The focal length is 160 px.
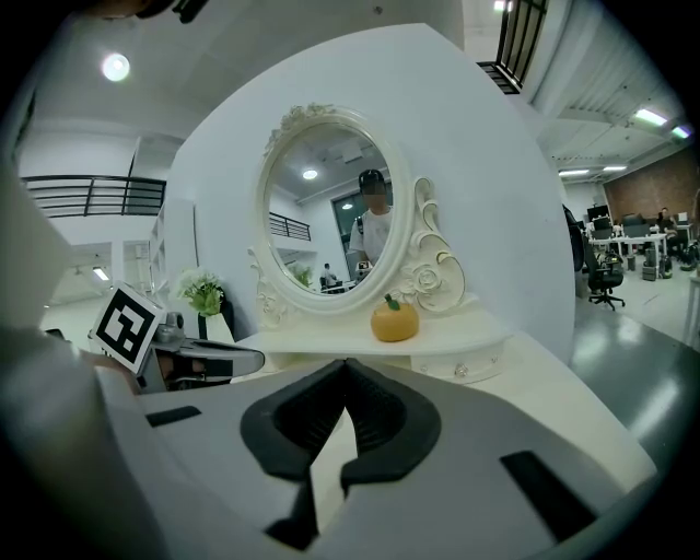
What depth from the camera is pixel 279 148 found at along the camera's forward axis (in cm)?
47.7

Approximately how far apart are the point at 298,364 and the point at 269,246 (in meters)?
0.409

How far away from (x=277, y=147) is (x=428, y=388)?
723 mm

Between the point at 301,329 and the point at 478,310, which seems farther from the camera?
the point at 301,329

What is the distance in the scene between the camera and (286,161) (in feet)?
1.669

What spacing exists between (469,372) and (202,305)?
2.027 feet

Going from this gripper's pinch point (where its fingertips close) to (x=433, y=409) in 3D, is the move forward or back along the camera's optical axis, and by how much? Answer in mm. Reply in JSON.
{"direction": "back", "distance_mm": 56}

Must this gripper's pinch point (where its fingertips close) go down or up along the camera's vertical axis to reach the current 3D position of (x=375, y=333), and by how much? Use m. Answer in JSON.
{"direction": "down", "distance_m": 0.060}

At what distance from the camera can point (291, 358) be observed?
1.558ft

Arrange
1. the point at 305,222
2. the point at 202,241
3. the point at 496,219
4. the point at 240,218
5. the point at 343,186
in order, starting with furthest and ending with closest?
the point at 202,241 > the point at 240,218 > the point at 305,222 > the point at 343,186 > the point at 496,219

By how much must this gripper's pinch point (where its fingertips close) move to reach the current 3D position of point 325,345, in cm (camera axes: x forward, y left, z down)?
(25.4, 4.9, 10.3)

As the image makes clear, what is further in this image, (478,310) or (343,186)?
(343,186)

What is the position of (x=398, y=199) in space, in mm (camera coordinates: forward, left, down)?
(348, -111, -177)

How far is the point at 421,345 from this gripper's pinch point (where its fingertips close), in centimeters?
21.5

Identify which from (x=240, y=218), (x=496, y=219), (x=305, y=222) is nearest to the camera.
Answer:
(x=496, y=219)

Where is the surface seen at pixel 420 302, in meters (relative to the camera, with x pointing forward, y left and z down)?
(0.361, -0.163, 0.058)

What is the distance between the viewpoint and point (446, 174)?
33.5 cm

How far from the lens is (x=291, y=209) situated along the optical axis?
0.535m

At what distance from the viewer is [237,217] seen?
0.739 m

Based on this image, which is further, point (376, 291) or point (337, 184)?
point (337, 184)

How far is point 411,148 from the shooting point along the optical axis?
1.159 feet

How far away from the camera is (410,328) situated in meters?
0.296

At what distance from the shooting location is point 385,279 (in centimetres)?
37.9

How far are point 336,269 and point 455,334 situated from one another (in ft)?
1.136

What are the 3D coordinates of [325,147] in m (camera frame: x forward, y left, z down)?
(0.452, 0.079, -0.423)

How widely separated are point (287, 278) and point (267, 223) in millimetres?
227

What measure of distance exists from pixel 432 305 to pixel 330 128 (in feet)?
1.974
